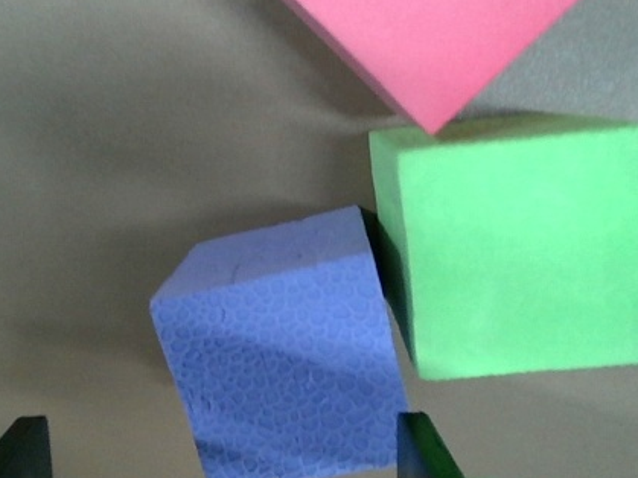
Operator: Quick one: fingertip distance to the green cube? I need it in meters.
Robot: 0.094
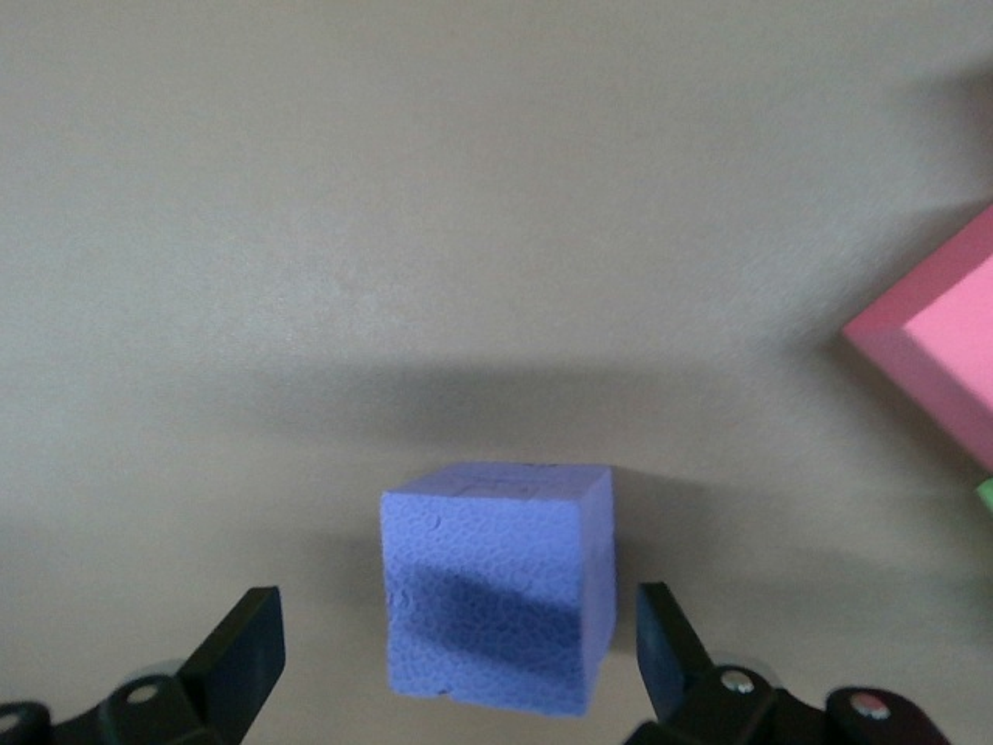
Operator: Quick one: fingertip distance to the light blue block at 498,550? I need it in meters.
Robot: 0.017
